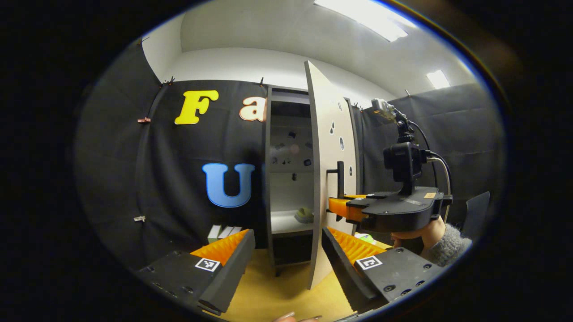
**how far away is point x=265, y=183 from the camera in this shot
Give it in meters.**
0.46 meters

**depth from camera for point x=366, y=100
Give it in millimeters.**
1456 millimeters

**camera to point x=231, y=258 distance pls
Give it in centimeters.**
8 centimeters

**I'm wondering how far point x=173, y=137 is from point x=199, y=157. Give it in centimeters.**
24 centimeters

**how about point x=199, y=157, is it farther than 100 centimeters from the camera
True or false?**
False

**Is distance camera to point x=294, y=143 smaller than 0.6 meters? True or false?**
False

